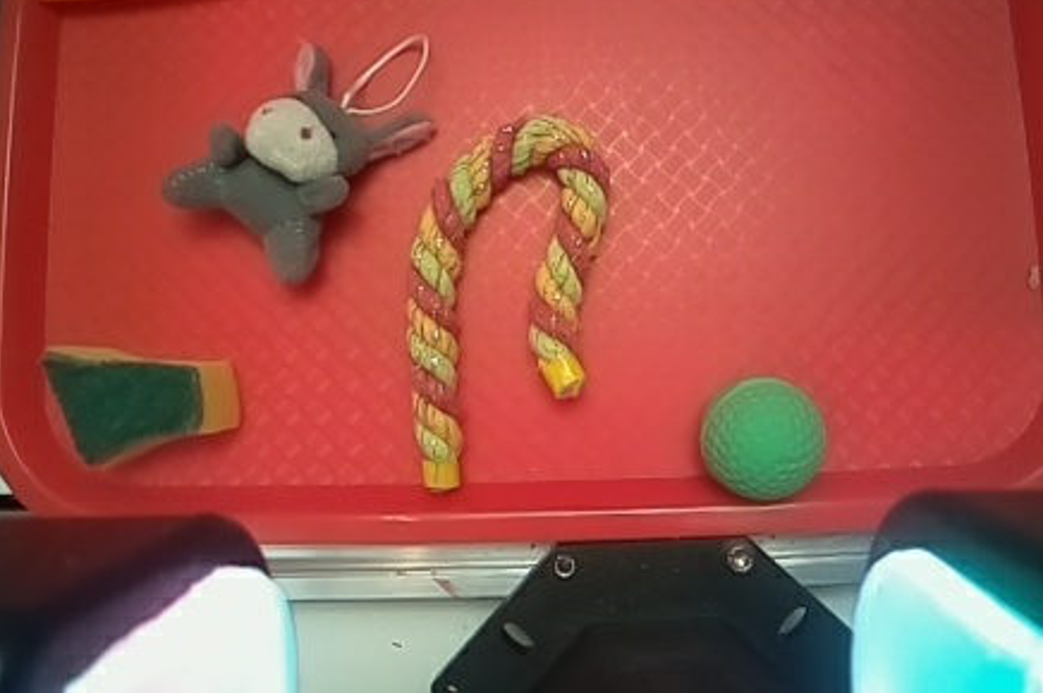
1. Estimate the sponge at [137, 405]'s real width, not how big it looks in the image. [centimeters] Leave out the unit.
3
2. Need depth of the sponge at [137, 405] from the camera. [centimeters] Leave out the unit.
26
